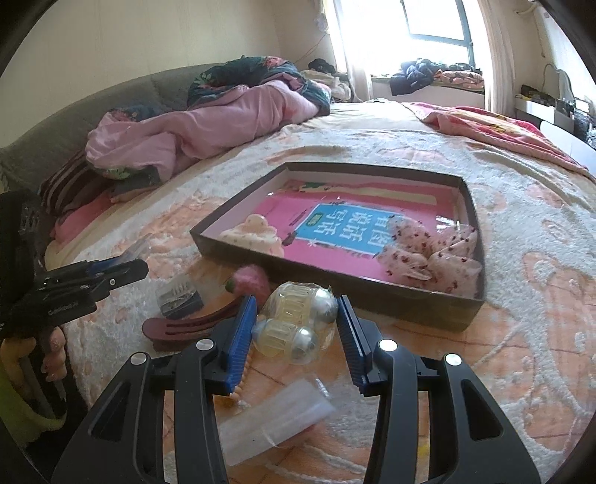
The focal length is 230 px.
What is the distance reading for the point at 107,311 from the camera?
21.2 centimetres

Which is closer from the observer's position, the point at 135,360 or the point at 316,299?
the point at 135,360

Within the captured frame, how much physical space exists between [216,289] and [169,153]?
642 millimetres

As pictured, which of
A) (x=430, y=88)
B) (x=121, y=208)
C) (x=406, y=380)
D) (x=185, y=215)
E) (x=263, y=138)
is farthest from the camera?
(x=430, y=88)

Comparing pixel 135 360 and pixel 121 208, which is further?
pixel 121 208

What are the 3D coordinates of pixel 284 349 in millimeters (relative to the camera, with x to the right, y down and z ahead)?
(-5, 46, 92)

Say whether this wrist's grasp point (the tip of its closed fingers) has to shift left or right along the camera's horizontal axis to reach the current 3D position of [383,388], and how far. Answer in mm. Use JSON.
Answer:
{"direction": "right", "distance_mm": 28}

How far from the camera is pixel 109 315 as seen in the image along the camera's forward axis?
0.676 ft

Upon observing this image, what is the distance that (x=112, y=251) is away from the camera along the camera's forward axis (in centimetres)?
33.7

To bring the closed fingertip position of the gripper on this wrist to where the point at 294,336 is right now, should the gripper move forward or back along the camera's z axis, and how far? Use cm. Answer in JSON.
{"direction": "back", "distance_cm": 3.6}

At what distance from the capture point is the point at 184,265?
0.872 feet

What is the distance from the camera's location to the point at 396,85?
76.07 inches

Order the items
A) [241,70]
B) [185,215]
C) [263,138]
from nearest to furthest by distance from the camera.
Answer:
[185,215], [263,138], [241,70]

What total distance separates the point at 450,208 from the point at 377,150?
27.4 cm

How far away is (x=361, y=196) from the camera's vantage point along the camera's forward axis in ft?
1.04

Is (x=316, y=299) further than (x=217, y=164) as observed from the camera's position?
No

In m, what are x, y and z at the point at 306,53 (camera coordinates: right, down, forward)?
(0.126, -2.317, 2.047)

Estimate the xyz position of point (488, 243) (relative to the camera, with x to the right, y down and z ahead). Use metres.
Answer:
(0.226, -0.002, 0.198)

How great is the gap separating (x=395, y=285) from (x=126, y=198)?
32.43 inches

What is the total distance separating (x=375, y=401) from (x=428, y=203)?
0.856ft

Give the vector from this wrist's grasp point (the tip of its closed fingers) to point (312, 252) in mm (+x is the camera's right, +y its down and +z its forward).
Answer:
(16, -28, 110)

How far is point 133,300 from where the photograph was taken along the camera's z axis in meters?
0.22

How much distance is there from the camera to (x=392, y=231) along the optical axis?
0.21 meters

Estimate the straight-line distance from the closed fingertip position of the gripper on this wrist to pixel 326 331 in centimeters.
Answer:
2.9

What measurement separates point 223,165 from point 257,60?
95.2 centimetres

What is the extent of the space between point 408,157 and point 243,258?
15.85 inches

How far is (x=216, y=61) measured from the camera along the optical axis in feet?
4.84
